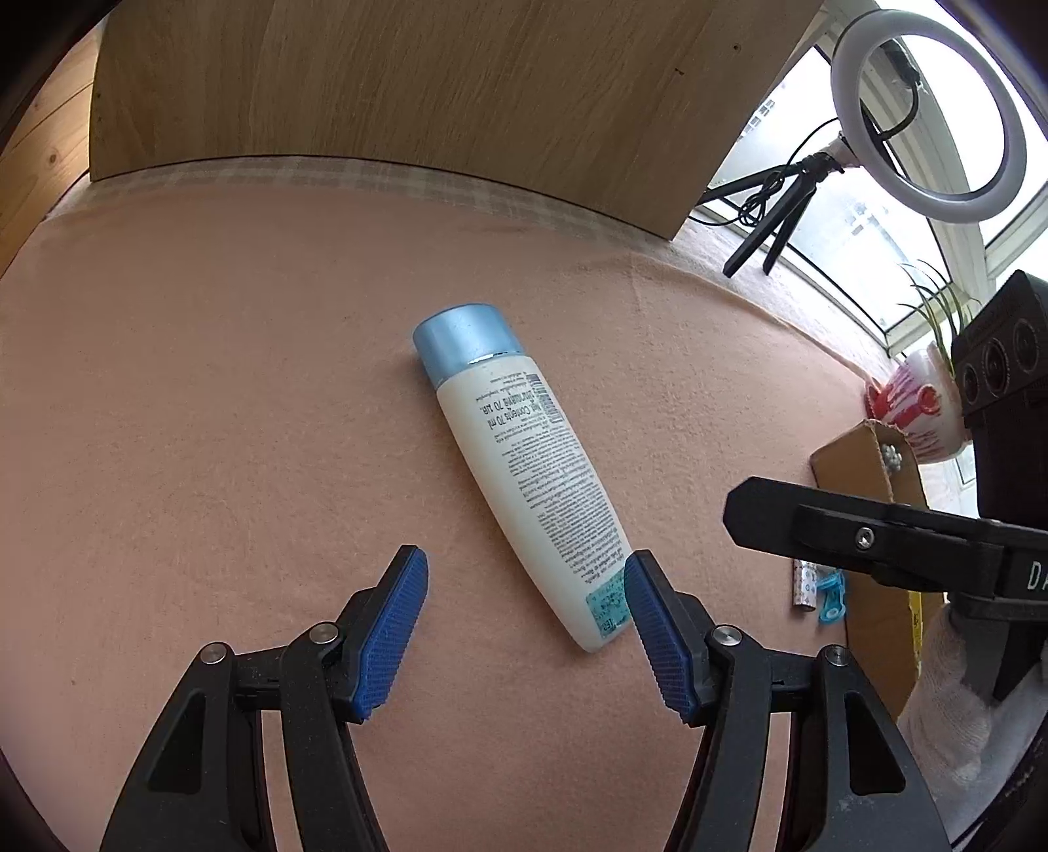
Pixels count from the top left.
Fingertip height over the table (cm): 2.2
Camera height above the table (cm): 14.5
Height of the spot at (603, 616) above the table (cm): 2.1
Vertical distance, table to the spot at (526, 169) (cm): 1.6
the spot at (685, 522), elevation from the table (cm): 0.0
